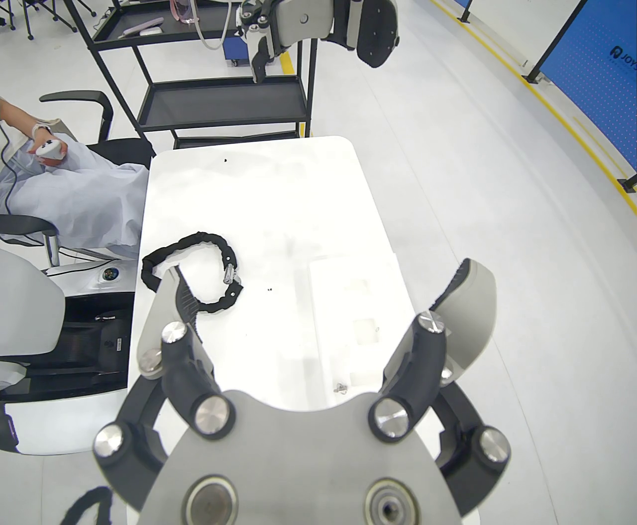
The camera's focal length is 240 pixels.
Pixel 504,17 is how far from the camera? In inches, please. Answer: 91.1 in
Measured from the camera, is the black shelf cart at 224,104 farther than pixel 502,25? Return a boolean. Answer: false
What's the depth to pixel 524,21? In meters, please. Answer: 2.131 m
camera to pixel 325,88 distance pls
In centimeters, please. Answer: 183.9 cm
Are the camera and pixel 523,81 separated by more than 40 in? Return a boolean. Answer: true
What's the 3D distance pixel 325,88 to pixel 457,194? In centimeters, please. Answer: 129.7 cm
